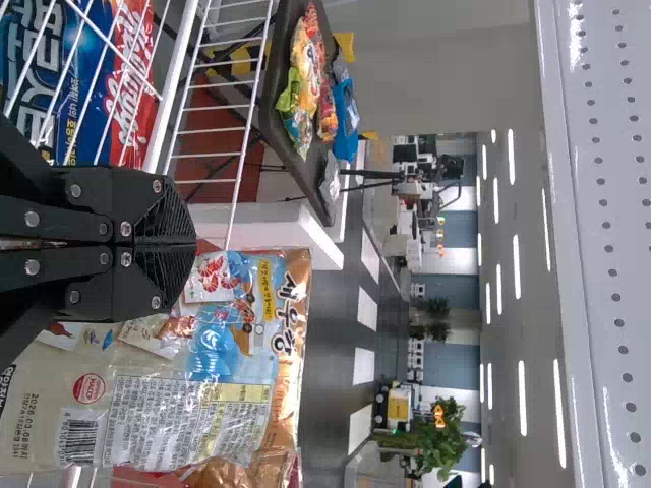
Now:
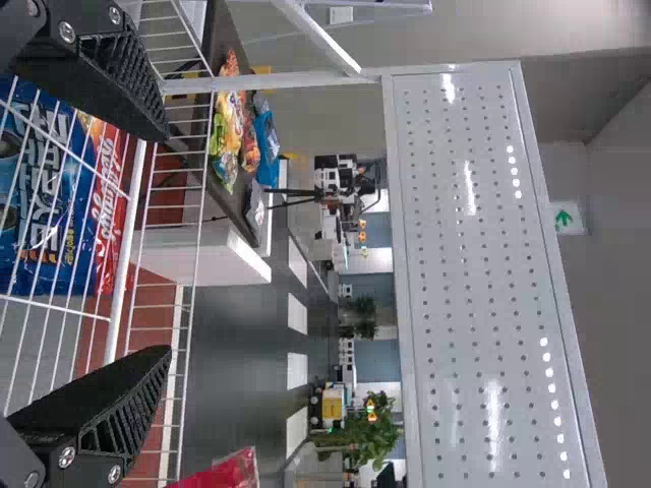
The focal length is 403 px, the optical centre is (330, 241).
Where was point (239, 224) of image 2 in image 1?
[312, 197]
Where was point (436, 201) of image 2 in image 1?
[624, 85]
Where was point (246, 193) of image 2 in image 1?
[321, 165]
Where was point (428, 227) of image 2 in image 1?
[609, 125]
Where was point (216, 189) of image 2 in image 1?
[287, 154]
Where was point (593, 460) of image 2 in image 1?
out of view
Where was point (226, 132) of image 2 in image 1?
[301, 89]
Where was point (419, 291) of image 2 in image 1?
[593, 226]
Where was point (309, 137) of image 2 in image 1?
[391, 114]
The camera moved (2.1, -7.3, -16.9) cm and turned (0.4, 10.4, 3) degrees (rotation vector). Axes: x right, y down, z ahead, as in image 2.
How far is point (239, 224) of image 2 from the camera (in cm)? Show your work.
In image 1: (312, 197)
Lens distortion: small
With the camera's turn undone = (312, 197) rotated by (-0.4, -10.4, -3) degrees = (235, 202)
Parallax in y = 202 − 224 = -22 px
Pixels from centre = 202 − 241 = -39 px
Depth = (focal length × move down − pixels from centre × move ahead) / parallax = (403 × (-7.3) − (-39) × (-16.9)) / (-22) = (-2941.9 − 659.1) / (-22) = -3601 / (-22) = 163.7 cm
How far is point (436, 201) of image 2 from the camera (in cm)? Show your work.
In image 1: (624, 85)
Lens distortion: small
With the camera's turn undone = (624, 85) rotated by (-0.4, -10.4, -3) degrees = (516, 92)
Parallax in y = 92 − 201 = -109 px
Pixels from centre = 92 − 241 = -149 px
Depth = (focal length × move down − pixels from centre × move ahead) / parallax = (403 × (-7.3) − (-149) × (-16.9)) / (-109) = (-2941.9 − 2518.1) / (-109) = -5460 / (-109) = 50.1 cm
